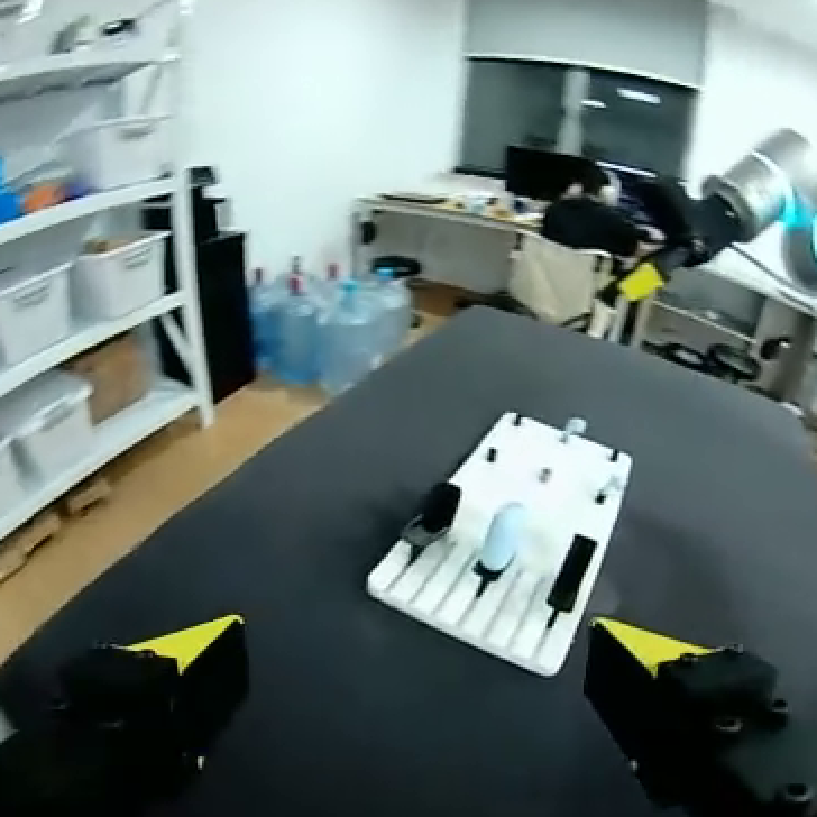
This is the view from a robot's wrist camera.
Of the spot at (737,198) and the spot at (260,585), the spot at (737,198) is higher.
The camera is 11.5 in above the table.
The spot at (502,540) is 1.9 in above the table.
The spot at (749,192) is 12.9 in above the table.
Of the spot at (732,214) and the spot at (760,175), the spot at (760,175) is higher.
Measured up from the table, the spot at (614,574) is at 0.0 in.
